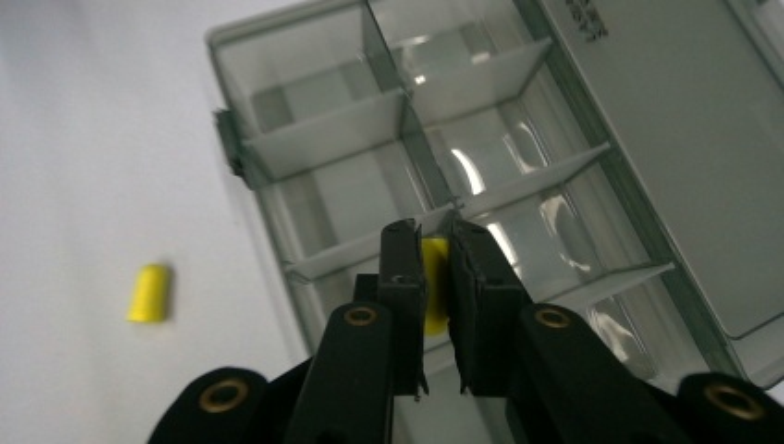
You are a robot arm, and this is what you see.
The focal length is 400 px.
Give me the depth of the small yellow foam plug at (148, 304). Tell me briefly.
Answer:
Looks like 16.3 centimetres.
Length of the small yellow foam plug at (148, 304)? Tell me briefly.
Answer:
It's 2.3 centimetres long.
